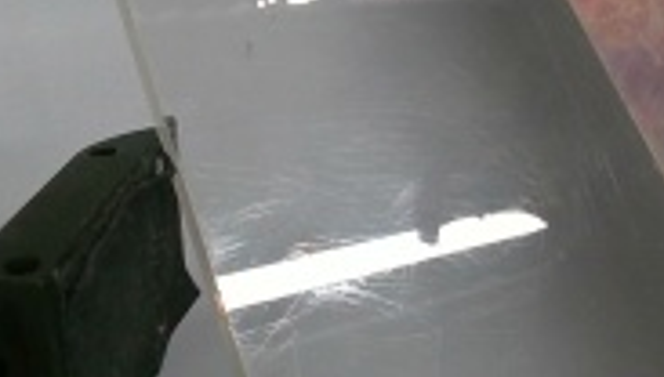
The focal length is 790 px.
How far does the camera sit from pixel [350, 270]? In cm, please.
15 centimeters
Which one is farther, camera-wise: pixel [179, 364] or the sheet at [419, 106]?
the sheet at [419, 106]
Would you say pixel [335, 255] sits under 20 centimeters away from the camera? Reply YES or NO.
YES
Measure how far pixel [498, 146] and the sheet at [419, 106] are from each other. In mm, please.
20 millimeters
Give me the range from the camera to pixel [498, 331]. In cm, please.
15 centimeters
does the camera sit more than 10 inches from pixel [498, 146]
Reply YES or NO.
NO
